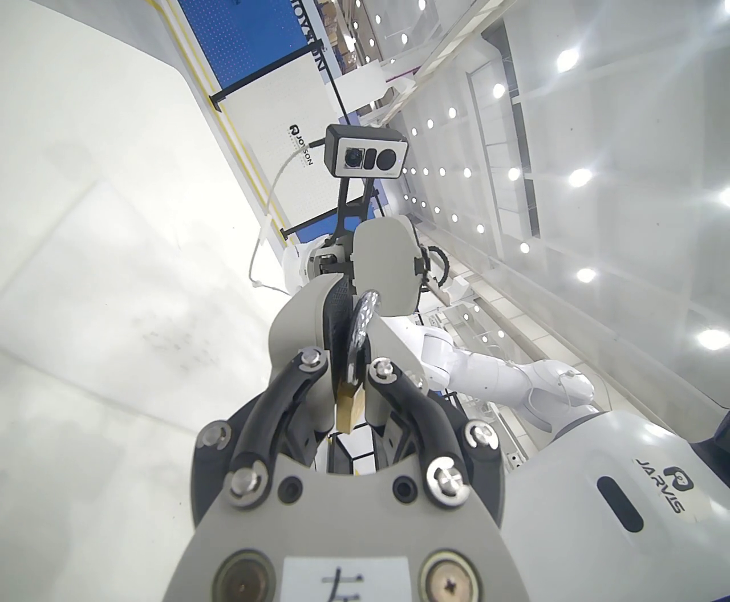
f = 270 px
Q: Which is farther from the spot the photo was taken from, point (227, 85) or point (412, 112)? Format: JSON
A: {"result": "point (412, 112)"}
Q: Which is farther from the spot the photo was taken from, point (487, 319) or point (591, 25)? Format: JSON
A: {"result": "point (487, 319)"}
Q: Which is farther from the spot the photo was taken from, point (182, 57) or point (454, 174)? Format: JSON
A: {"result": "point (454, 174)"}
Q: distance camera point (272, 158)
Use cm. Format: JSON
A: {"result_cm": 284}
